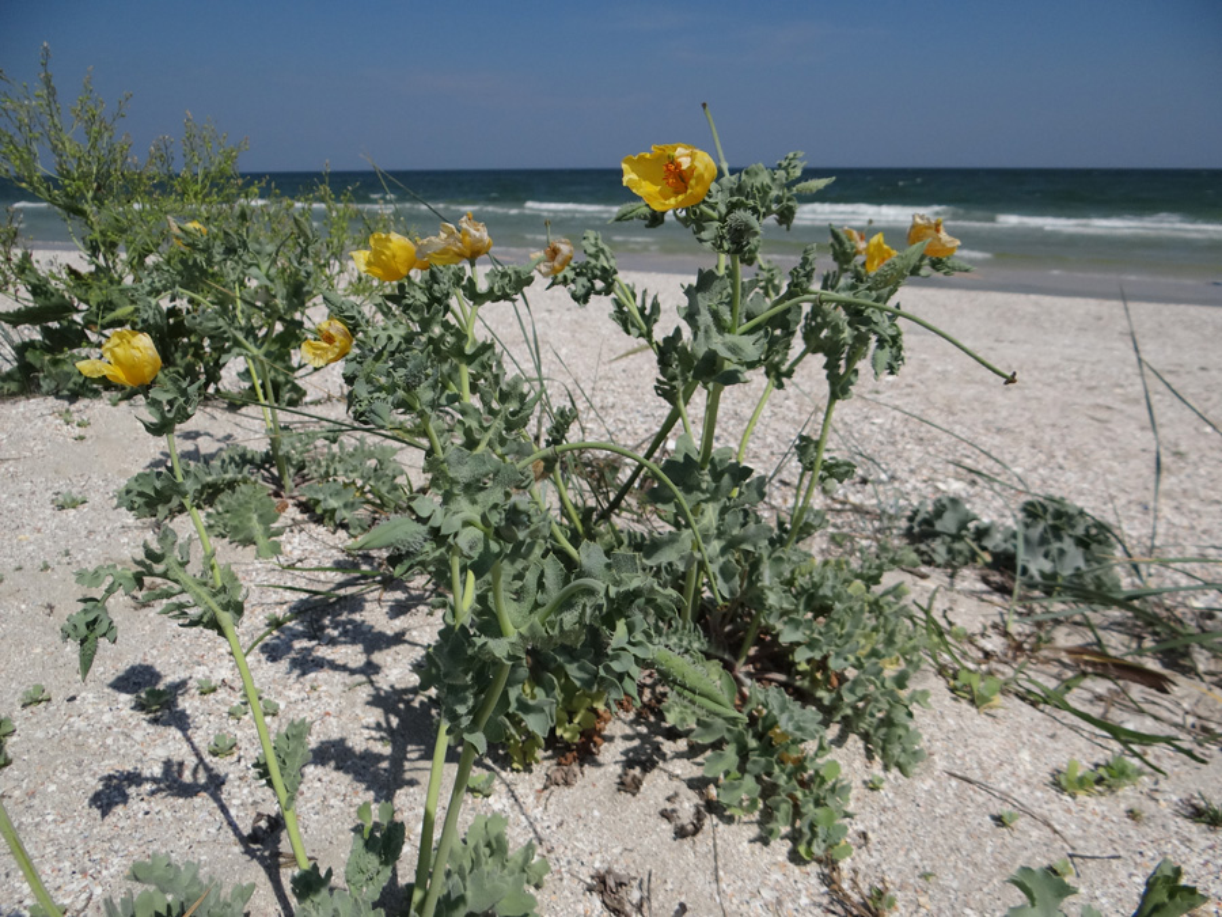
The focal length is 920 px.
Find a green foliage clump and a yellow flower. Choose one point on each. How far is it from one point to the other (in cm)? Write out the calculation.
Green foliage clump: at (1024, 546), depth ≈ 108.9 cm
Yellow flower: at (670, 175), depth ≈ 66.1 cm
Offset across the image ≈ 54.1 cm
Depth offset = 108.9 − 66.1 = 42.8 cm
Straight-line distance = √(offset across the image² + depth offset²) = √(54.1² + 42.8²) = 69.0 cm
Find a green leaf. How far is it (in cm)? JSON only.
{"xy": [374, 852], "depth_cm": 61.3}
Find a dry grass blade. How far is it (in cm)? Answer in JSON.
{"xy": [1115, 667], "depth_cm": 94.5}
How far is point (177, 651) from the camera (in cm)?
89.3
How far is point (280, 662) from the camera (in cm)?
89.5
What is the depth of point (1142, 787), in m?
0.803
